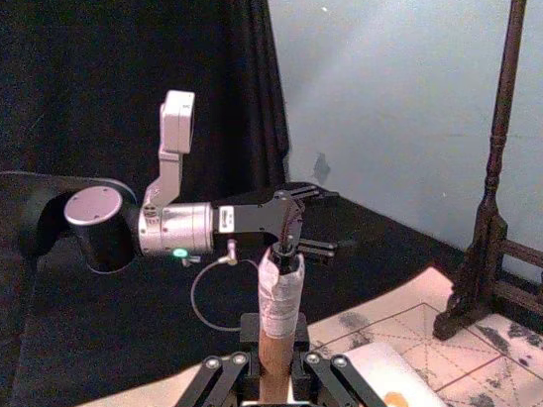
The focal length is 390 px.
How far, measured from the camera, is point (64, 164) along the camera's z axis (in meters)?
0.85

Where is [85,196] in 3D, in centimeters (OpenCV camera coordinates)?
(-19.8, -0.7, 40.7)

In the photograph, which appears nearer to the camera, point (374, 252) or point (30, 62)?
point (374, 252)

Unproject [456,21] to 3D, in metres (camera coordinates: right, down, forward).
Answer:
(0.240, -0.237, 0.511)

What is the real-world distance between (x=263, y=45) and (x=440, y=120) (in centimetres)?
52.4

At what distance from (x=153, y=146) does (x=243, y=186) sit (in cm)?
26.2

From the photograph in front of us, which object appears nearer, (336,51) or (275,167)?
(336,51)

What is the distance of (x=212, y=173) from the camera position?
100.7 centimetres

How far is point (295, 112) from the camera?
940 millimetres

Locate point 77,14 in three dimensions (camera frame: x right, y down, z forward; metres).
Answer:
(-0.405, -0.396, 0.789)

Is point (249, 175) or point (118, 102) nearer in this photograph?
point (118, 102)

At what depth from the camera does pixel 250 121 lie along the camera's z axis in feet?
3.24

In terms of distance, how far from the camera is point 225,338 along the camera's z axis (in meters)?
0.45

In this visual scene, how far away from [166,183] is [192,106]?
86 millimetres

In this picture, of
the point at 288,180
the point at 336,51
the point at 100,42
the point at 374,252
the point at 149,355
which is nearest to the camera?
the point at 149,355

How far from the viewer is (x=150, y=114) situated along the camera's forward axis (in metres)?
0.90

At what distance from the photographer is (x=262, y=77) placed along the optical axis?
37.75 inches

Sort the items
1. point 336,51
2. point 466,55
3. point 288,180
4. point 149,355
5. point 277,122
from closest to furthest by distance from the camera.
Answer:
point 149,355
point 466,55
point 336,51
point 277,122
point 288,180

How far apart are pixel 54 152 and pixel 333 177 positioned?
614mm

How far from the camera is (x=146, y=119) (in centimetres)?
90.1

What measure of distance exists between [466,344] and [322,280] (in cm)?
19.4

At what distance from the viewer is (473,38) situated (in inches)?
19.56

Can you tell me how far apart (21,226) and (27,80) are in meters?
0.53
